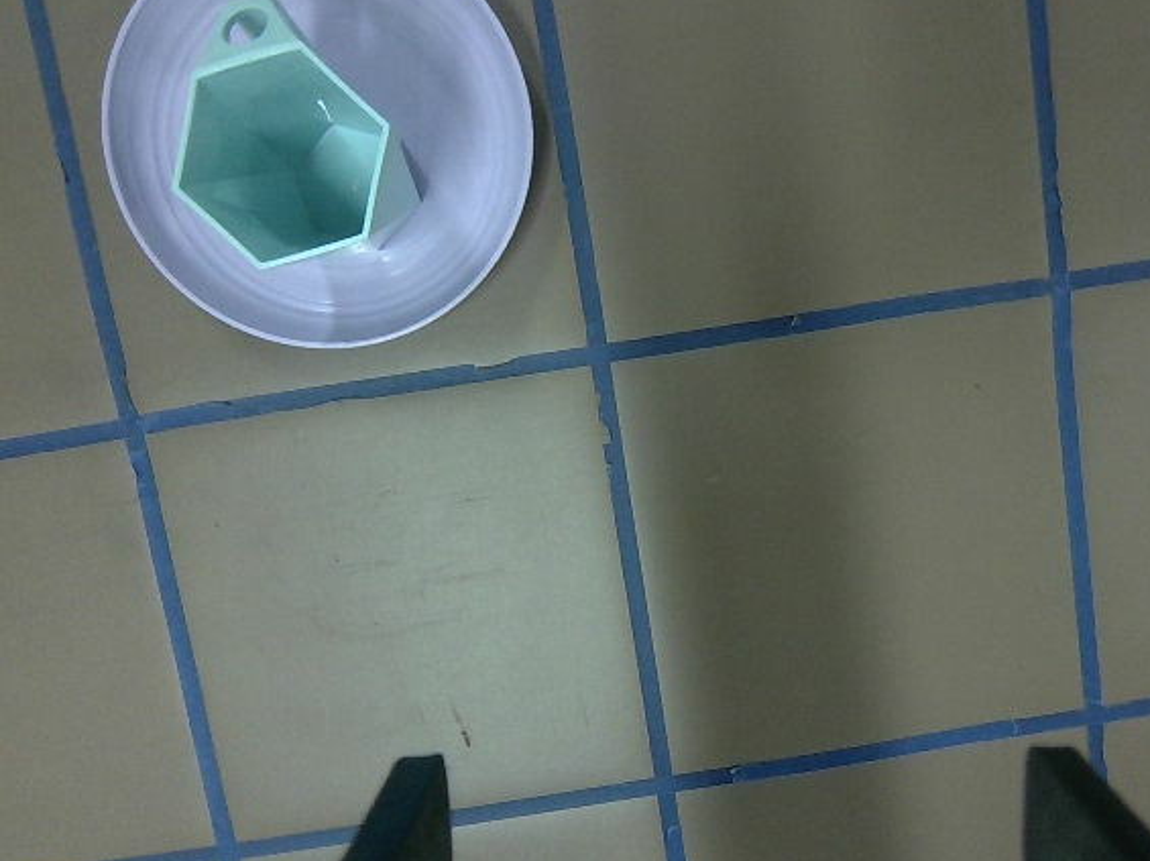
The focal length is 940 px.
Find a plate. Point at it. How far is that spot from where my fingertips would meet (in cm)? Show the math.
Where the fingertips would meet: at (730, 771), depth ~ 16.0 cm
Plate: at (448, 226), depth ~ 47.1 cm
Forward = object depth - fingertip depth = 47.1 - 16.0 = 31.1 cm
Right of the fingertips ~ -11.6 cm
Down from the fingertips ~ -16.0 cm
Straight-line distance = sqrt(forward**2 + right**2 + down**2) = sqrt(31.1**2 + (-11.6)**2 + (-16.0)**2) = 36.8 cm
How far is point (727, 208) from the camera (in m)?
0.48
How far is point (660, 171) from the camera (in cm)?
47.8
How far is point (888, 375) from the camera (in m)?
0.50
